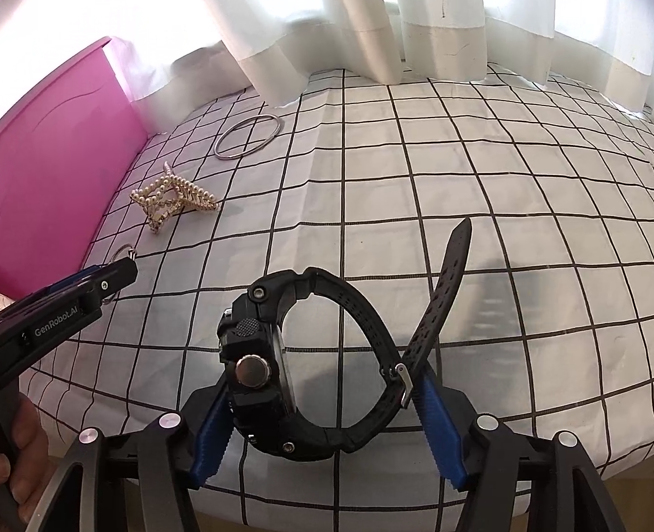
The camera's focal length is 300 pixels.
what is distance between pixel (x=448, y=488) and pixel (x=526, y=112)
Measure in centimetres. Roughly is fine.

31 centimetres

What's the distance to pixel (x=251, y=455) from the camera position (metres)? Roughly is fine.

0.12 metres

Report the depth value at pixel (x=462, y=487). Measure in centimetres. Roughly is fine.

6 centimetres

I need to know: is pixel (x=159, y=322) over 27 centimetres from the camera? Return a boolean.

false

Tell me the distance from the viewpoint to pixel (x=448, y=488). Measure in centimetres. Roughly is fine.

9 centimetres

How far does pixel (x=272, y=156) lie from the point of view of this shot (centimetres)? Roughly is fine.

24 centimetres

